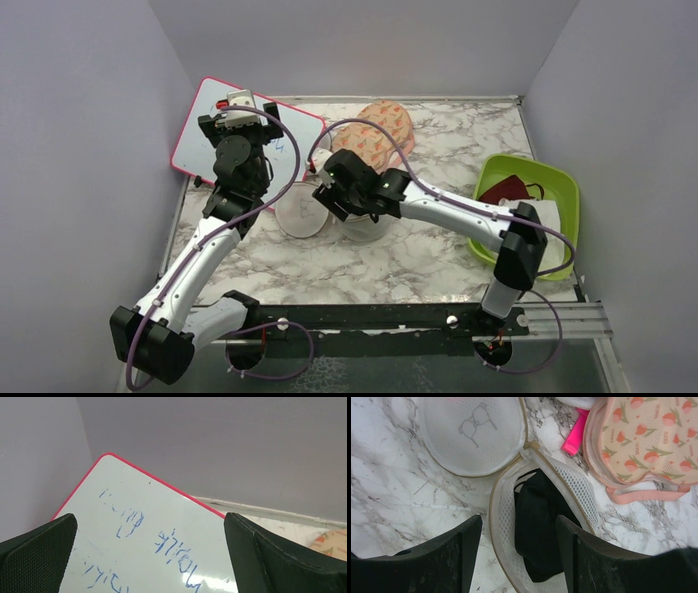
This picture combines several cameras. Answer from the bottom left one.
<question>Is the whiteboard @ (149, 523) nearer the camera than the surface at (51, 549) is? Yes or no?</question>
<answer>no</answer>
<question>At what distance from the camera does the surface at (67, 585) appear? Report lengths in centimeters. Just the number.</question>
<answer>44.1</answer>
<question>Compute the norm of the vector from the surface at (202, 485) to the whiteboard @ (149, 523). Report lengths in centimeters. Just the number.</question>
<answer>26.7</answer>
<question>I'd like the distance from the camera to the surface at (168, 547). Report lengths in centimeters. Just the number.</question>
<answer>42.3</answer>
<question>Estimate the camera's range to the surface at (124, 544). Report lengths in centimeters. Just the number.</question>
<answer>44.4</answer>
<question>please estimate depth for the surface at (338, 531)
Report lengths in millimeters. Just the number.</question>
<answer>572</answer>
